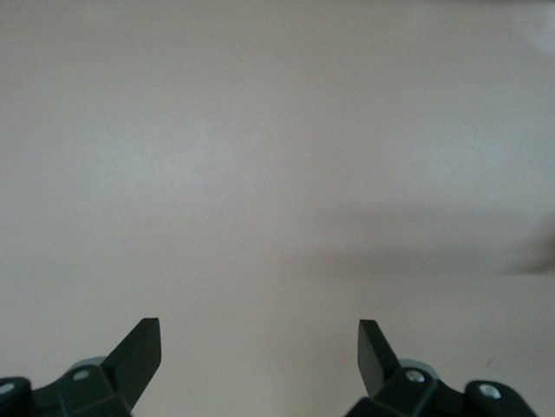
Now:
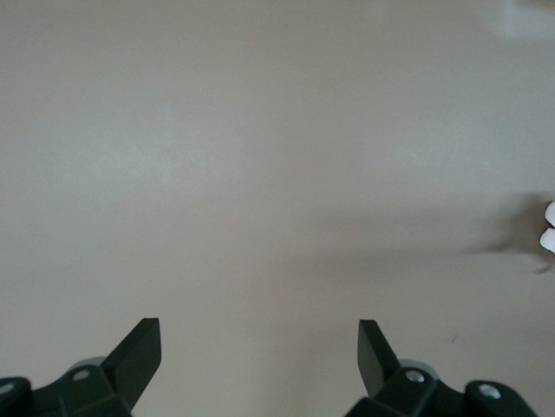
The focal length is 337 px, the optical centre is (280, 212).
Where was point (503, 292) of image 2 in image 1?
[541, 314]
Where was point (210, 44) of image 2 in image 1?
[243, 63]
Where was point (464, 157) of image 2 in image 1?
[500, 175]
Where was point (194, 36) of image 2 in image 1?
[227, 56]
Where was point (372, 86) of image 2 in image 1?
[405, 103]
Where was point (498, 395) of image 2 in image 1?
on the gripper
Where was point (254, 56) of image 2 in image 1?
[286, 74]
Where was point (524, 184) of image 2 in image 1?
out of view
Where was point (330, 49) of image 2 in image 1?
[363, 66]
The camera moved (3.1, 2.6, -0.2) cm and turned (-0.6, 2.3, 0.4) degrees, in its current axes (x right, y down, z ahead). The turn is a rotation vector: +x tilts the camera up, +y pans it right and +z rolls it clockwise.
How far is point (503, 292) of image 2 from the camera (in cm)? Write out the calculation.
In image 1: (541, 314)
Lens distortion: small
Corrected for the turn = (541, 314) rotated by (0.6, -2.3, -0.4) degrees = (520, 306)
Disparity in x = 520 - 503 = 17 px
Pixels from centre = 520 - 280 = 240 px
Depth = (focal length * move right - pixels from centre * move ahead) / disparity = (337 * 3.1 - 240 * (-0.2)) / 17 = (1044.7 - (-48)) / 17 = 1092.7 / 17 = 64.3 cm
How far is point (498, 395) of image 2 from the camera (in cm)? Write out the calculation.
In image 1: it moves with the camera, so can't triangulate
Depth ≈ 9.3 cm
